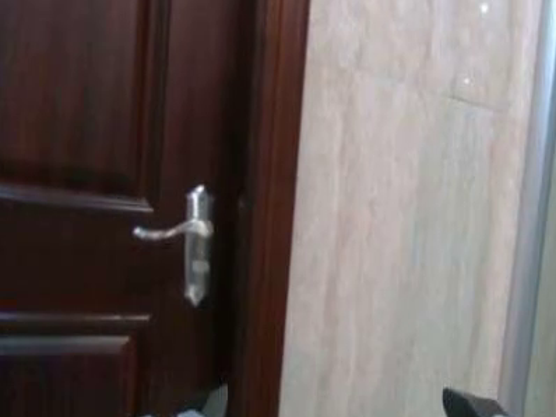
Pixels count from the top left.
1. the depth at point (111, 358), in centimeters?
67.6
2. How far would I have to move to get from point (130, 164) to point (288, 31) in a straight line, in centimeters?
26.7
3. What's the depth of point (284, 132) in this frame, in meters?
0.649
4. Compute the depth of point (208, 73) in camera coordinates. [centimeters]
71.1
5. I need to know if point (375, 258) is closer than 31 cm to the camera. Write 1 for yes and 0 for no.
0
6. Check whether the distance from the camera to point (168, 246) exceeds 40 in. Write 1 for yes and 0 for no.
0
